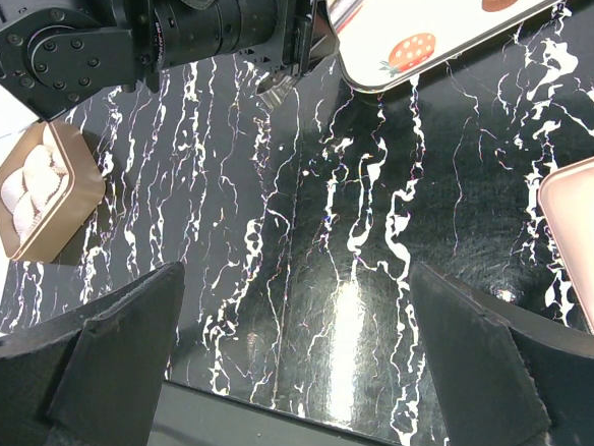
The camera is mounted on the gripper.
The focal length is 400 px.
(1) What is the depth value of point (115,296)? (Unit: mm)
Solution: About 108 millimetres.
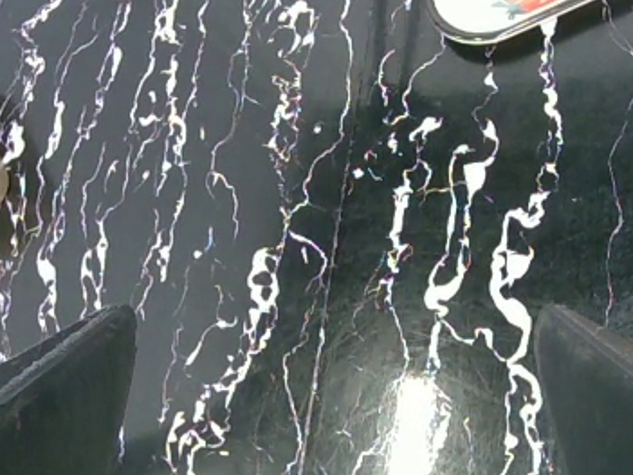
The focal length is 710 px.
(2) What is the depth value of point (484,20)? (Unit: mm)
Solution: About 441 millimetres.
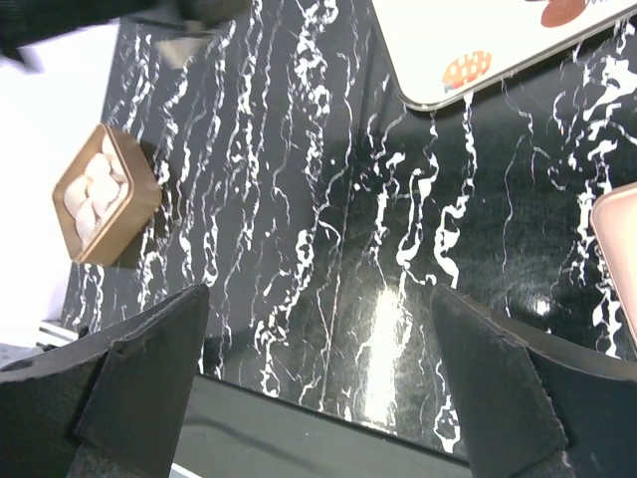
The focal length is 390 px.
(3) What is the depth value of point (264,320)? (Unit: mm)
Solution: About 493 millimetres.
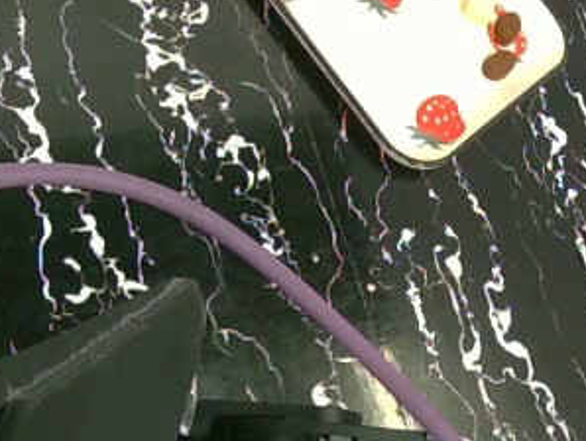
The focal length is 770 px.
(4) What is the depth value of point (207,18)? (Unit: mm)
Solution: About 604 millimetres.
